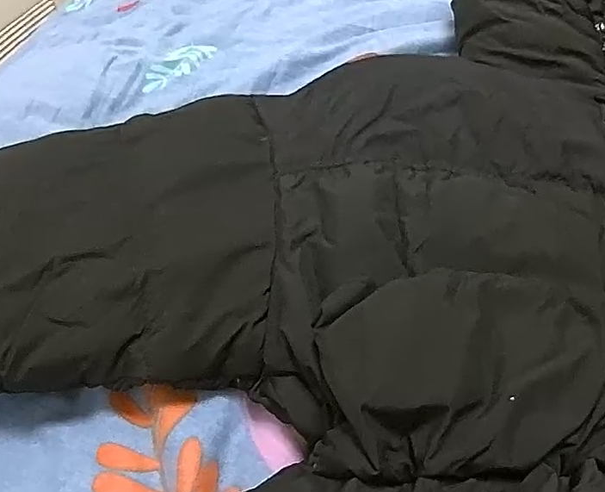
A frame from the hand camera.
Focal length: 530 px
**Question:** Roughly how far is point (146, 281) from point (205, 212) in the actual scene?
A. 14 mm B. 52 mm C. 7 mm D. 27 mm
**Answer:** B.

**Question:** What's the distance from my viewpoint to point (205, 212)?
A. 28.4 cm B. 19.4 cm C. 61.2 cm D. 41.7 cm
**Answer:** A.

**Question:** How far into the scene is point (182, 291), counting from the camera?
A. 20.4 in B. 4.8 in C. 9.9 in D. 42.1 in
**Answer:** C.

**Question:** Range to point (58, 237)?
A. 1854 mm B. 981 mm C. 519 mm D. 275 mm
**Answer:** D.

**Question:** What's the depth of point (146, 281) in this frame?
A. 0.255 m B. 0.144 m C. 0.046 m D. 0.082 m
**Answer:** A.

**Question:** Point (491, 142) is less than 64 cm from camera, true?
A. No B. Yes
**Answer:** B.

